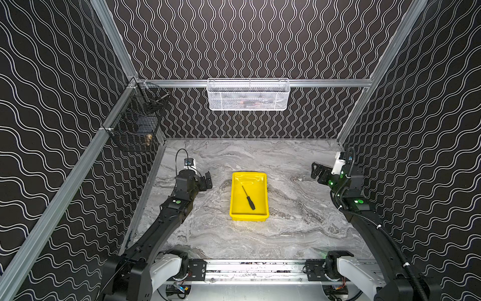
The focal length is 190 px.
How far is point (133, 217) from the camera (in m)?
0.956
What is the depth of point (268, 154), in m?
1.152
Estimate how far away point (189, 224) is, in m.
0.884
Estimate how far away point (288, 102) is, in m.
0.929
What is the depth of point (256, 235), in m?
0.853
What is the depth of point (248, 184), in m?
1.029
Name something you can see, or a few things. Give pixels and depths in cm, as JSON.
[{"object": "black wire mesh basket", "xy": [134, 120], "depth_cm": 96.1}, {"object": "white wire mesh basket", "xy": [276, 97], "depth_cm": 87.8}]
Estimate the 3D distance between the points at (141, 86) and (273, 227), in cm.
94.4
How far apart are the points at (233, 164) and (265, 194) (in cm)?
30.1
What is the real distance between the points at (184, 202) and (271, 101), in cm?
66.9
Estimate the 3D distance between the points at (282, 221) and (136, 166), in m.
0.793
